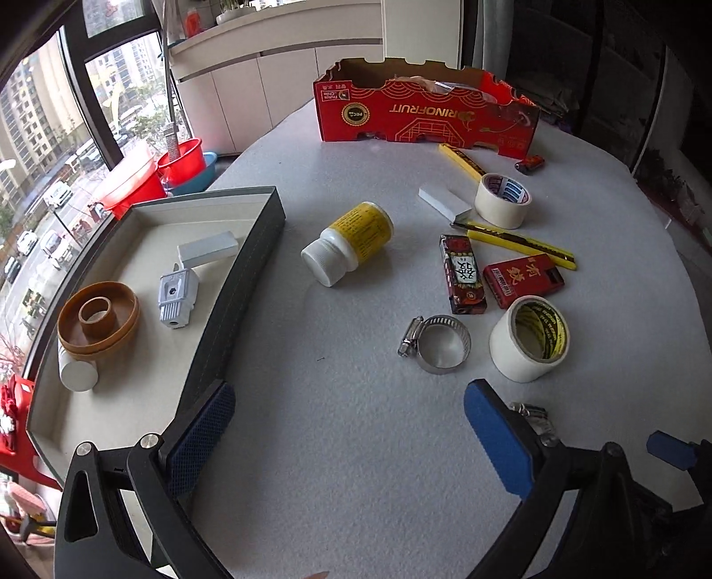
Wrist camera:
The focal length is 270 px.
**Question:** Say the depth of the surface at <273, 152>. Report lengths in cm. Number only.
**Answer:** 31.6

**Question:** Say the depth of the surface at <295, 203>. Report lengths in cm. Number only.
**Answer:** 24.8

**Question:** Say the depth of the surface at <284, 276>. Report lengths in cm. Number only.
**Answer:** 20.1

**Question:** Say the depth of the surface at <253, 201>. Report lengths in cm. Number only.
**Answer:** 22.0

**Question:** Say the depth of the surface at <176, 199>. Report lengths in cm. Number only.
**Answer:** 22.4

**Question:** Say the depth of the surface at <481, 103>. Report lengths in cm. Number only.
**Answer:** 23.6

